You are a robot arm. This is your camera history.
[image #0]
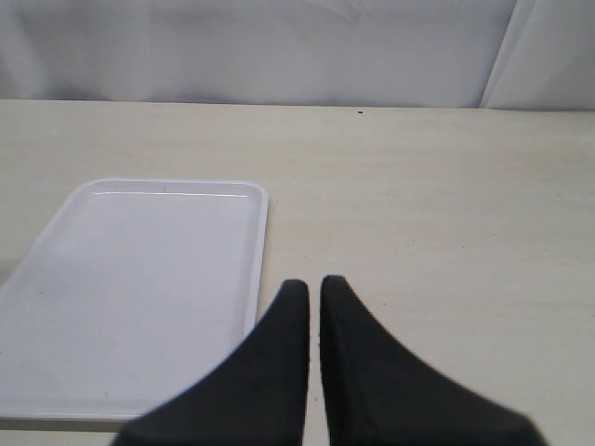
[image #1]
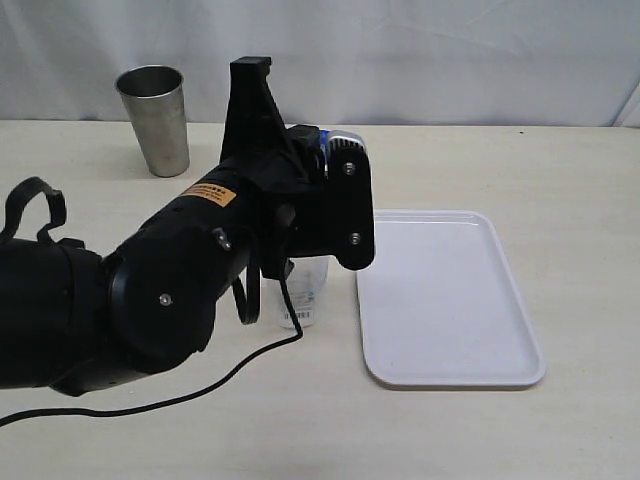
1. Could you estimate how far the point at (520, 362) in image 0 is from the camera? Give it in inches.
about 12.9 inches
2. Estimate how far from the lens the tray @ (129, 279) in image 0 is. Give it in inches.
about 15.3 inches
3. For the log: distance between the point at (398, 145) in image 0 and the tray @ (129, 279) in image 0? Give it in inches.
about 14.4 inches
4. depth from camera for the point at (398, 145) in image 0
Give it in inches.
about 23.2 inches
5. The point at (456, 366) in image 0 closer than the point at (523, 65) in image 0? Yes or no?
yes
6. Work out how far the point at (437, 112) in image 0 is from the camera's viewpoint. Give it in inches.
about 26.5 inches
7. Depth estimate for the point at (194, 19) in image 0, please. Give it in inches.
about 24.6 inches
